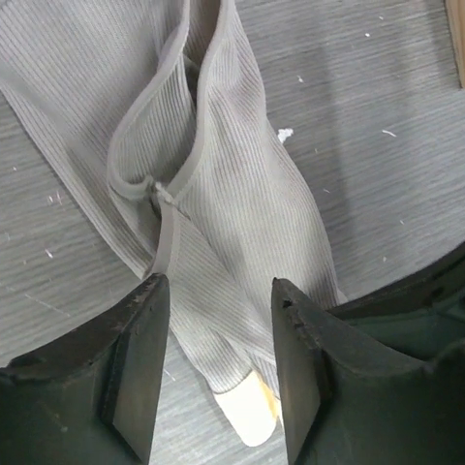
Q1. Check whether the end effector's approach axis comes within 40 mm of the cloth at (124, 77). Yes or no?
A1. No.

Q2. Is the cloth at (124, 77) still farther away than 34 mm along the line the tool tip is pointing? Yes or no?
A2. Yes.

